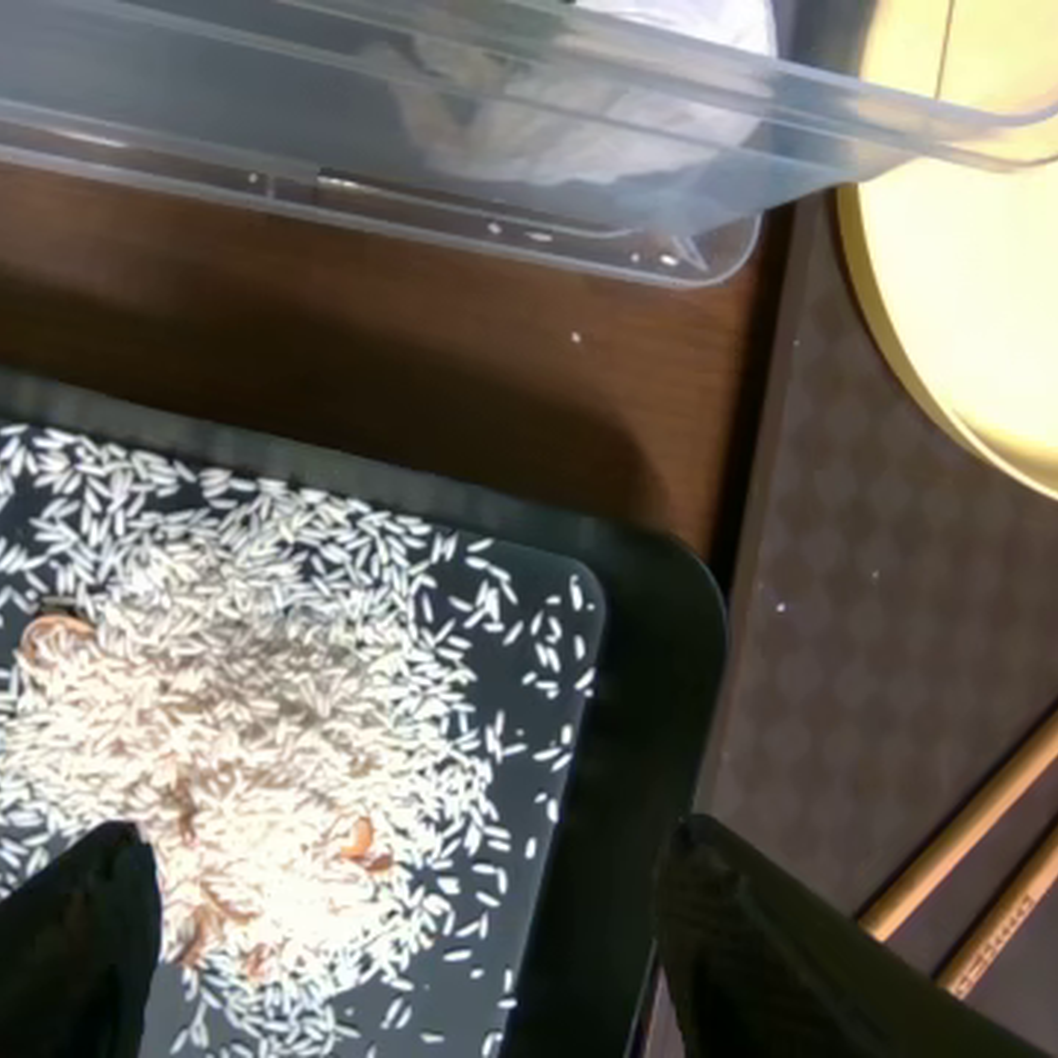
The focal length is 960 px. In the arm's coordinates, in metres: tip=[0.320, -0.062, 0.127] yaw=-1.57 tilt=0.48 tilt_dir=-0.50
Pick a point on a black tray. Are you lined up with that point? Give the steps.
Black tray: at (645, 718)
Where the gripper would land: (254, 656)
Gap right in the picture ≈ 0.095 m
Gap up in the picture ≈ -0.017 m
Picture right, in the arm's axes = (cos(yaw), sin(yaw)) = (cos(-1.57), sin(-1.57)) = (0.001, -1.000)
Picture up, in the arm's axes = (-sin(yaw), cos(yaw)) = (1.000, 0.001)
Move = gap right × picture right + gap up × picture up = 0.095 × (0.001, -1.000) + (-0.017) × (1.000, 0.001) = (-0.017, -0.095) m
Goal = tip + move = (0.320, -0.062) + (-0.017, -0.095) = (0.303, -0.157) m
Length of the move = √((-0.017)² + (-0.095)²) = 0.097 m
Lined up (within 0.02 m)? 0.097 ≥ 0.02, so no
